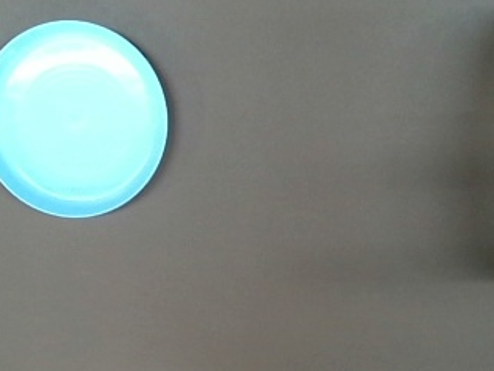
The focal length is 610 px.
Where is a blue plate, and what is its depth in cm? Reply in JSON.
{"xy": [74, 121], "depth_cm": 59.0}
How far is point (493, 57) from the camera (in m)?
0.56
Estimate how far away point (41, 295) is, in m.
0.63
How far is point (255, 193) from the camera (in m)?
0.59
